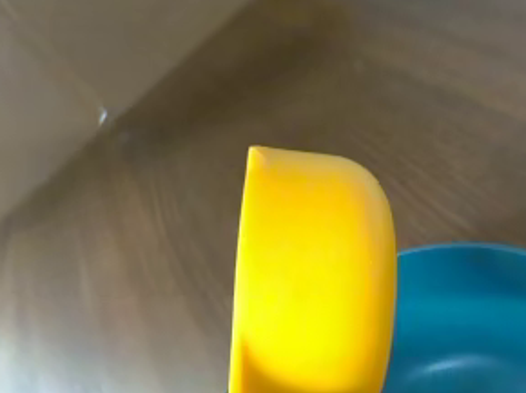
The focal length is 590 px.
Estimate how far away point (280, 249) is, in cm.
10.4
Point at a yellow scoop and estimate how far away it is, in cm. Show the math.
Position in the image: (314, 249)
Opposite edges: (234, 315), (392, 324)
Apparent size = sqrt((392 - 234)^2 + (324 - 315)^2) = 158 px
Physical size: about 2.9 cm
Distance = focal length * physical size / apparent size = 590 * 2.9 / 158 = 10.8 cm
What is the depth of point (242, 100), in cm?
69.0
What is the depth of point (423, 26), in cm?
55.8
